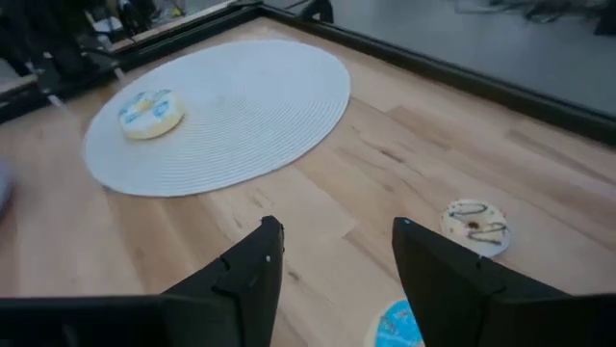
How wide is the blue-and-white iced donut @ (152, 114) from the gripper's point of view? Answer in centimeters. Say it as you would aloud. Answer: Eight centimetres
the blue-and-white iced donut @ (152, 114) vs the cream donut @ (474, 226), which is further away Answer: The blue-and-white iced donut
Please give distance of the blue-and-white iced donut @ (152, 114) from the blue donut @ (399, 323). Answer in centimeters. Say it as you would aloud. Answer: Thirty-six centimetres
